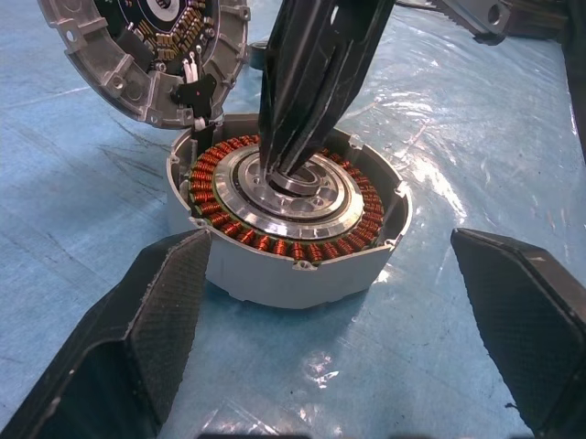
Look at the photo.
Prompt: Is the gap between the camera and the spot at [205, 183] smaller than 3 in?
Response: no

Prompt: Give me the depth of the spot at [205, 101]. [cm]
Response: 13.9 cm.

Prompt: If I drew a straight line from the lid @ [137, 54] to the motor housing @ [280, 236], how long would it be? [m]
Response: About 0.075 m.

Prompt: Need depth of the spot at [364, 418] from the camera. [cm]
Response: It's 12.0 cm away.

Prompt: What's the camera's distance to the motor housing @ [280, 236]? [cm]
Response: Its depth is about 12.0 cm.

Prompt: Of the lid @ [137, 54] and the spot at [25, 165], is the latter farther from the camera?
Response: yes

